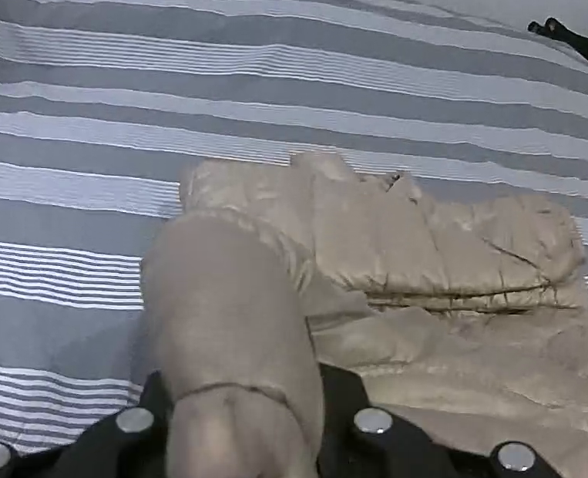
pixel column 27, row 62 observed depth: 894 mm
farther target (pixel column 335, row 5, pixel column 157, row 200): Pixel column 335, row 5
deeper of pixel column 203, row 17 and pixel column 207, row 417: Pixel column 203, row 17
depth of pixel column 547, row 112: 1122 mm
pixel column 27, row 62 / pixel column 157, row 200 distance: 618 mm
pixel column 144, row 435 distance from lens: 78 mm
